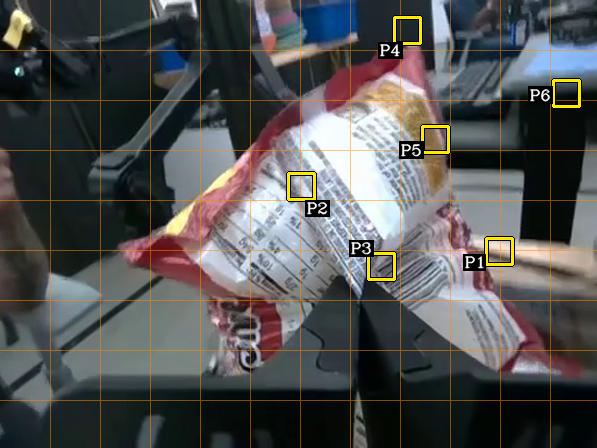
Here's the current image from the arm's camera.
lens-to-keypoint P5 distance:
11 cm.
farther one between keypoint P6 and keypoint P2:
Keypoint P6.
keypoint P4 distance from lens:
259 cm.
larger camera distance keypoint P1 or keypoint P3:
Keypoint P1.
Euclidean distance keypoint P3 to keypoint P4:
286 cm.
